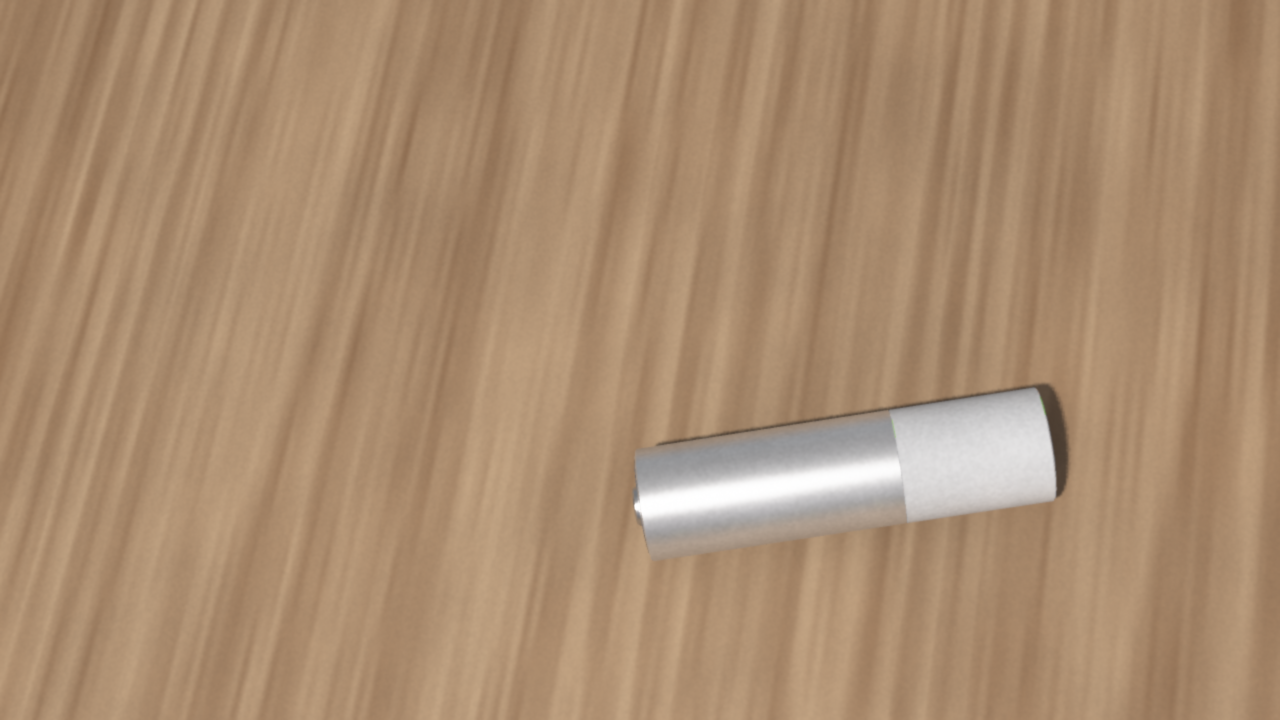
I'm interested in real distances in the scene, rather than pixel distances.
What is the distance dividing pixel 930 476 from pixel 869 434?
12 mm

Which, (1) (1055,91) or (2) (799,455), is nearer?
(2) (799,455)

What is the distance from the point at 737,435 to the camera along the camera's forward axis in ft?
1.038

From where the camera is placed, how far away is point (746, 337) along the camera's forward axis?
337 millimetres

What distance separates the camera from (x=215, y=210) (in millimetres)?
359

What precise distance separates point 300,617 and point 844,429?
0.096 m

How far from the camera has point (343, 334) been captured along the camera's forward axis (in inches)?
13.67

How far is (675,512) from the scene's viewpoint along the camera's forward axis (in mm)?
310

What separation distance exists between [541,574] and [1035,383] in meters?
0.088

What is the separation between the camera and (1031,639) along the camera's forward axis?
313mm

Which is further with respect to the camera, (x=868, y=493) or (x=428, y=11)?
(x=428, y=11)

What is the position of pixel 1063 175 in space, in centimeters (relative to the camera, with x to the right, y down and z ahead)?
(7.3, -3.2, 34.1)

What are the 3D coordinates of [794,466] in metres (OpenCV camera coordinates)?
(0.024, 0.017, 0.309)

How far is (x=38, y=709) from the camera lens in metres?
0.330

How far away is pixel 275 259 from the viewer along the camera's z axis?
35.4cm

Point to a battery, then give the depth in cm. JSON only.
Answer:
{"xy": [844, 474], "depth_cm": 30.8}

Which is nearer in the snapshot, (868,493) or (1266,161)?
(868,493)
